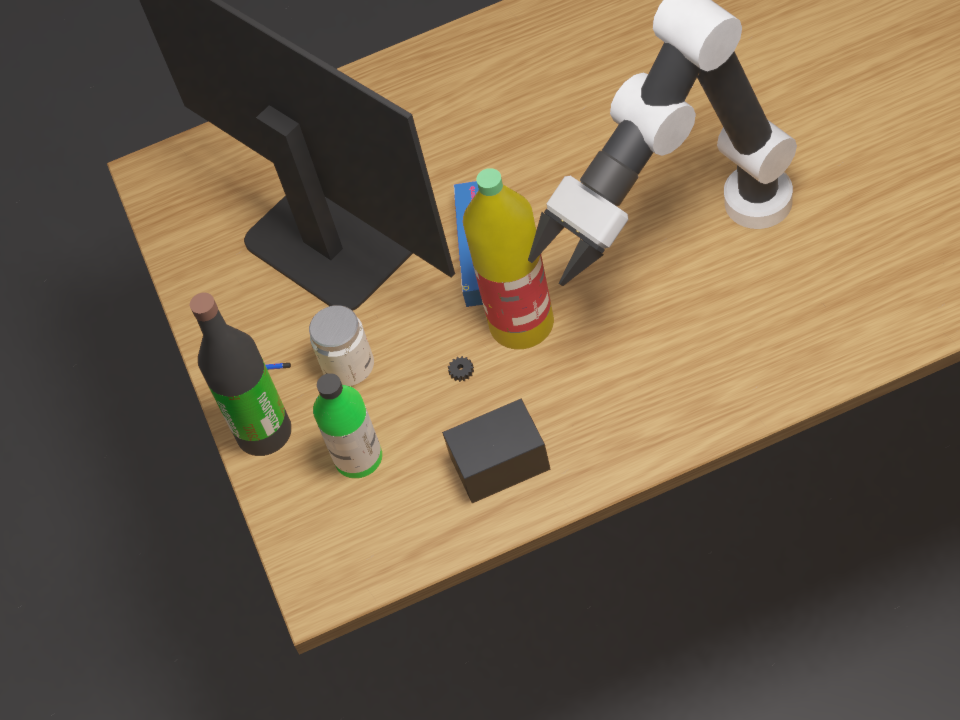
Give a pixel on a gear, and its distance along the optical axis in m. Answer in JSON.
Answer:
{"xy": [464, 368], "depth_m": 2.397}

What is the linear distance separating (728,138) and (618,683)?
3.253 ft

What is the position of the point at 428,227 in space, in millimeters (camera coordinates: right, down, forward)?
(-64, -166, 2267)

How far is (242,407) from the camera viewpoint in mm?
2280

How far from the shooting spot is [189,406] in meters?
3.35

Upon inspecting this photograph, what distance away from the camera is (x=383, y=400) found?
2401 mm

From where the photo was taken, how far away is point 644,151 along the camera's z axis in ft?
7.17

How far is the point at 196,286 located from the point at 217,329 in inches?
15.24

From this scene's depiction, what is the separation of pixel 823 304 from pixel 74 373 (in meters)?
1.61

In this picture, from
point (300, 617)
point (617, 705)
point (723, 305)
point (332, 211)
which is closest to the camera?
point (300, 617)

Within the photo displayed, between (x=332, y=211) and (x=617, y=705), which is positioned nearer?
(x=332, y=211)

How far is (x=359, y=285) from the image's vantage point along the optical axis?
2.50 m

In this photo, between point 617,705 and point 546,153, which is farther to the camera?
point 617,705

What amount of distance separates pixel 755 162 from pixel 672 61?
27.6 cm

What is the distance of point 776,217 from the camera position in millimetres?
2445

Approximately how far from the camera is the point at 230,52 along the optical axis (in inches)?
90.67

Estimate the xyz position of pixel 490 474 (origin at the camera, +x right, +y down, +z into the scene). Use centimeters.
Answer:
(1.3, 14.3, 225.8)

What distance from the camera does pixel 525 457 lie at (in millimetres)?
2259
